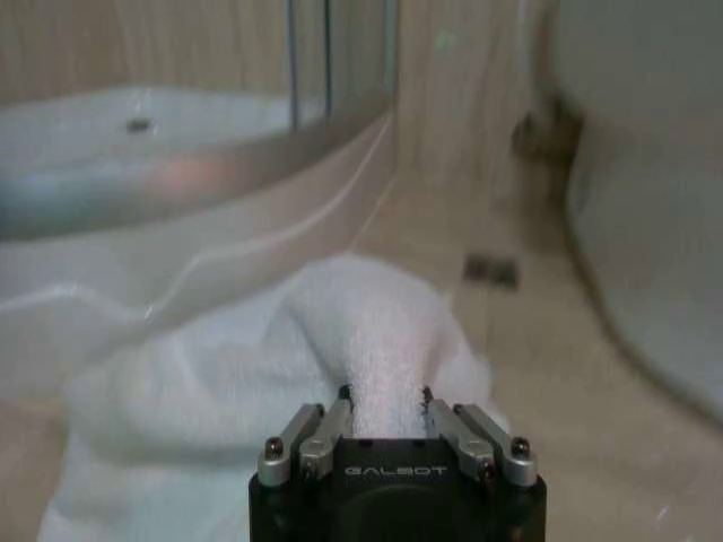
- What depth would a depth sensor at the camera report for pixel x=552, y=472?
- approximately 38.5cm
